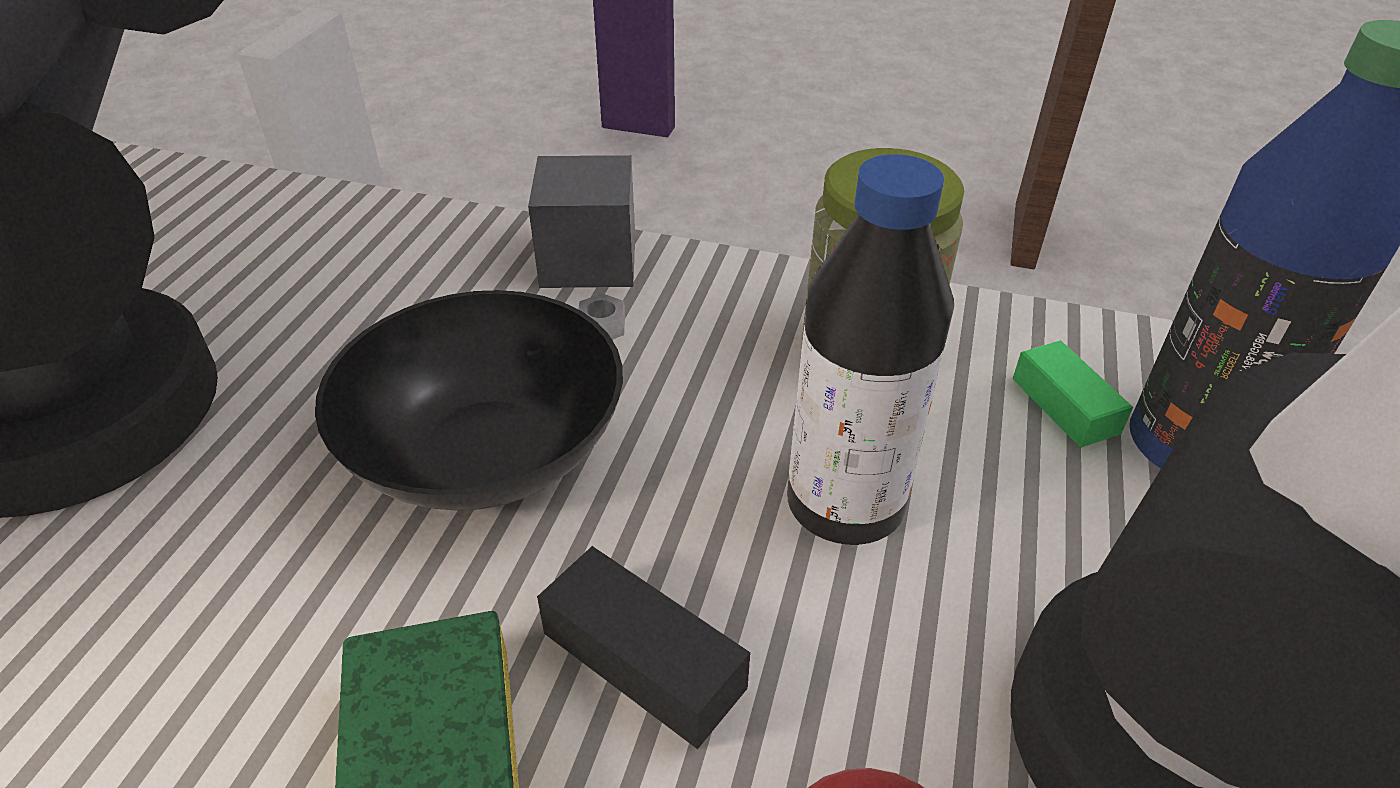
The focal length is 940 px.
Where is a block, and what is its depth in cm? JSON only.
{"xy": [645, 645], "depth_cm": 36.3}
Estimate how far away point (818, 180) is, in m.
2.186
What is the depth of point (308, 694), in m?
0.376
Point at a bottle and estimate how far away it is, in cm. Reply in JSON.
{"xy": [1289, 245], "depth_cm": 37.3}
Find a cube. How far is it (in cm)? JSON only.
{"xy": [583, 221], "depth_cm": 54.3}
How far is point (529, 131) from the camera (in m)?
2.351
